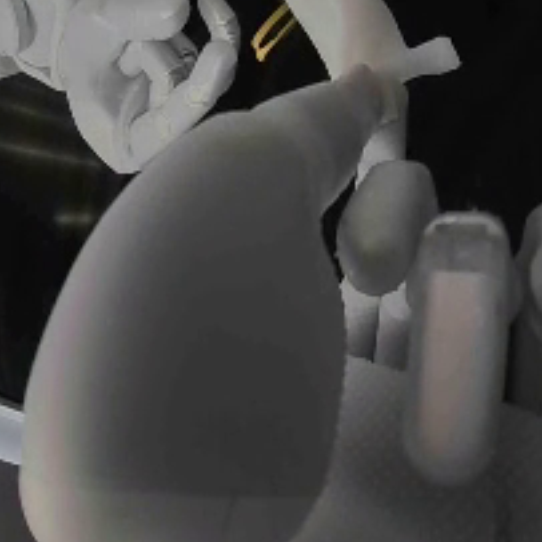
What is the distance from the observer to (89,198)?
1043 millimetres

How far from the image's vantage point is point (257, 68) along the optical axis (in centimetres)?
103.8

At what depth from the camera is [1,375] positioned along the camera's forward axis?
3.552ft

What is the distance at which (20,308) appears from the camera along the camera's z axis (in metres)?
1.05

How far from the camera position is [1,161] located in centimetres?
89.1

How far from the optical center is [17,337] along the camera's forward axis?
107.0 cm

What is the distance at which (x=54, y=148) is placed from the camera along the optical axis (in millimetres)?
947
